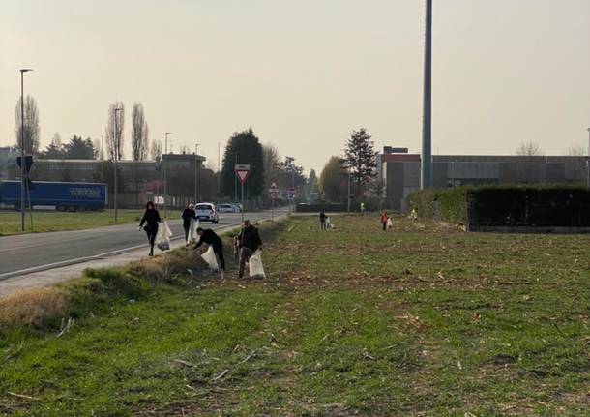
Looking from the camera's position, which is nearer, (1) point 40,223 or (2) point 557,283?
(2) point 557,283

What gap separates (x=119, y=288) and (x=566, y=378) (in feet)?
28.5

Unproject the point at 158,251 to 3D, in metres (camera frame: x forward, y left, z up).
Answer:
(24.92, 4.76, -1.48)

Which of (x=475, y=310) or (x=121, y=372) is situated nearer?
(x=121, y=372)

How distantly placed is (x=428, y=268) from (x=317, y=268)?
3.09 m

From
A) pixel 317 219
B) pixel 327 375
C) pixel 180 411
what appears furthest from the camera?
pixel 317 219

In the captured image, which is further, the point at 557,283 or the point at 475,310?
the point at 557,283

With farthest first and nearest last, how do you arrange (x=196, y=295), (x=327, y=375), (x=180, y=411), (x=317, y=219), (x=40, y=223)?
(x=317, y=219) → (x=40, y=223) → (x=196, y=295) → (x=327, y=375) → (x=180, y=411)

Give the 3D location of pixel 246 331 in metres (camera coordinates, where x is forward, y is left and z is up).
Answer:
(10.16, 0.69, -1.74)

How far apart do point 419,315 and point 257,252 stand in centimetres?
676

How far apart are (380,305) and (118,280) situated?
5.06 meters

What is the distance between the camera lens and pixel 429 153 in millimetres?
62719

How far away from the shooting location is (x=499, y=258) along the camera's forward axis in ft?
76.1

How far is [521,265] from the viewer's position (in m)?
20.5

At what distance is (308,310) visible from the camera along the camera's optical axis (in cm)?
1224

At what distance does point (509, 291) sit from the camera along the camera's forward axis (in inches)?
566

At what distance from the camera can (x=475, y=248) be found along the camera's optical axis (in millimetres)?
28953

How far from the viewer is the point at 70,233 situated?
38625 mm

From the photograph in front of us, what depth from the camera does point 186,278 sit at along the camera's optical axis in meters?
17.0

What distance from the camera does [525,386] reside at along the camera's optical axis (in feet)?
23.1

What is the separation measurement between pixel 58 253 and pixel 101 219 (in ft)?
140

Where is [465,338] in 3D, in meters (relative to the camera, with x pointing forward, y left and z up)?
(9.55, -2.28, -1.73)

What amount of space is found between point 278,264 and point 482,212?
27.3 metres
